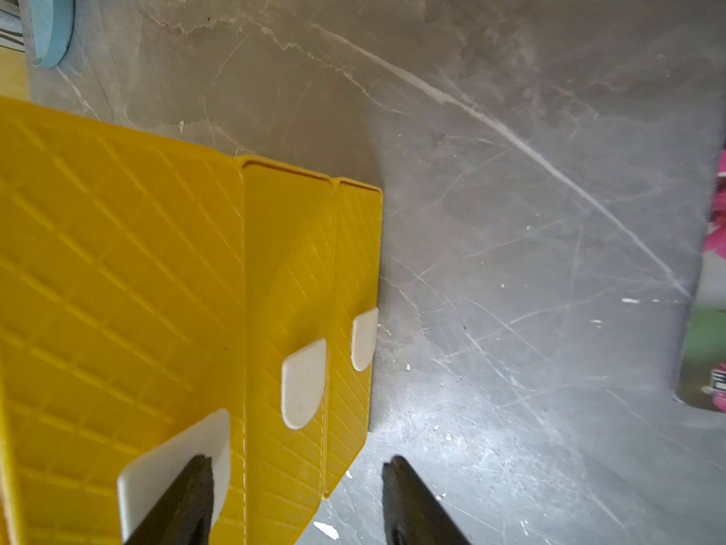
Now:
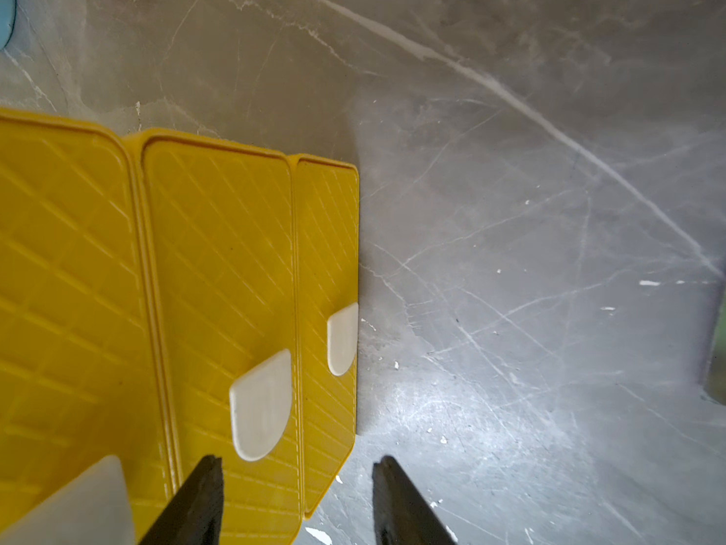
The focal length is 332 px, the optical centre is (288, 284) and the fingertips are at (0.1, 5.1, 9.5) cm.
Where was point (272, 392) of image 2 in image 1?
[311, 373]
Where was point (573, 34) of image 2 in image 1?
[568, 93]
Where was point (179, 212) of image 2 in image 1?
[256, 218]
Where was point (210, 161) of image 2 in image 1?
[281, 181]
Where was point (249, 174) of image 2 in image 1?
[305, 192]
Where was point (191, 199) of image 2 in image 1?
[265, 209]
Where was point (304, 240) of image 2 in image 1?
[338, 249]
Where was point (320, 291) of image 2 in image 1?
[347, 294]
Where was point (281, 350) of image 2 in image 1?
[319, 338]
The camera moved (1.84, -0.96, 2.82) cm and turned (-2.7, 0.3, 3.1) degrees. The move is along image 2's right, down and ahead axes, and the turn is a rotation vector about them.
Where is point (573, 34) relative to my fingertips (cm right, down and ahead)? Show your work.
Match in image 1: (568, 93)
Lens distortion: small
Without the rotation = (568, 93) rotated by (2.7, -0.3, -3.1) degrees = (562, 57)
Parallax in y = 57 − 34 = 23 px
Pixels from centre = 57 − 284 = -227 px
Depth = (focal length × move down − pixels from centre × move ahead) ÷ parallax = (332 × (-0.96) − (-227) × 2.82) ÷ 23 = (-318.72 − (-640.14)) ÷ 23 = 321.42 ÷ 23 = 14.0 cm
Right of the camera ≈ 12.0 cm
Down from the camera ≈ -9.9 cm
From the fingertips = (right, down, depth) − fingertips = (12.0, -9.9, 14.0) − (0.1, 5.1, 9.5) = (11.9, -15.0, 4.5) cm
Between the fingers? no
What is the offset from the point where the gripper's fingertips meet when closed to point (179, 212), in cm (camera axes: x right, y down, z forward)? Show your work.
Match in image 1: (256, 218)
Lens distortion: small
Without the rotation = (256, 218) rotated by (2.7, -0.3, -3.1) degrees = (250, 203)
Parallax in x = 250 − 179 = 71 px
Pixels from centre = 250 − 288 = -38 px
Depth = (focal length × move right − pixels from centre × move ahead) ÷ parallax = (332 × 1.84 − (-38) × 2.82) ÷ 71 = (610.88 − (-107.16)) ÷ 71 = 718.04 ÷ 71 = 10.1 cm
Right of the camera = (x − centre x) × depth ÷ focal length = (179 − 288) × 10.1 ÷ 332 = -3.3 cm
Down from the camera = (y − centre y) × depth ÷ focal length = (212 − 284) × 10.1 ÷ 332 = -2.2 cm
From the fingertips = (right, down, depth) − fingertips = (-3.3, -2.2, 10.1) − (0.1, 5.1, 9.5) = (-3.4, -7.3, 0.6) cm
Between the fingers? no
